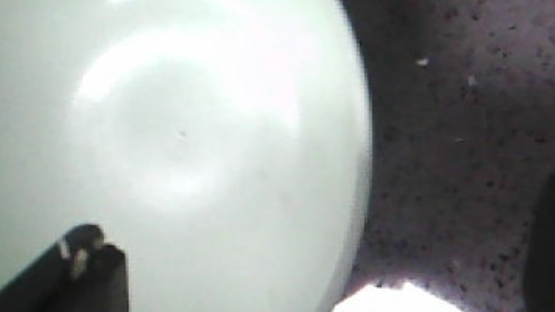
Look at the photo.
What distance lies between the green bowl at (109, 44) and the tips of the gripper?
0.139 meters
